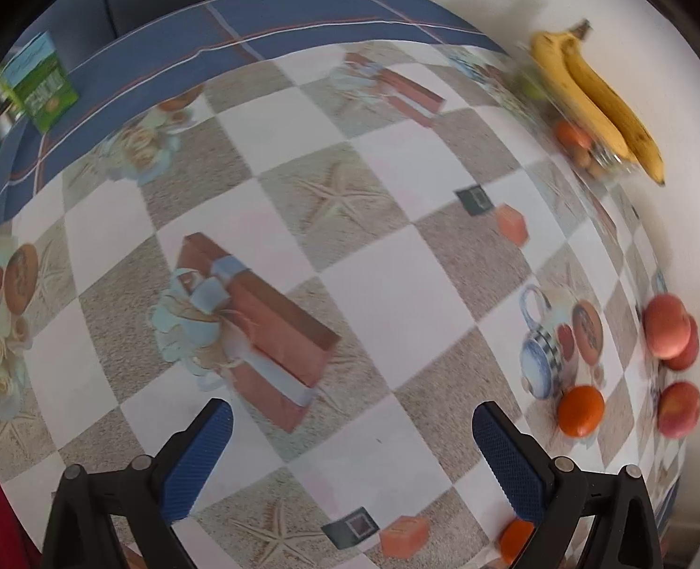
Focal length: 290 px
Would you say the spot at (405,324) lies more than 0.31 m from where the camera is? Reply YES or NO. NO.
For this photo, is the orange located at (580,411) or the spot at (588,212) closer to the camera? orange located at (580,411)
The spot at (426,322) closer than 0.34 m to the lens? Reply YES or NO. YES.
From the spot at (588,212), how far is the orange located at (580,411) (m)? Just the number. 0.196
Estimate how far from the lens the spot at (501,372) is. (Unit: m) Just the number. 0.149
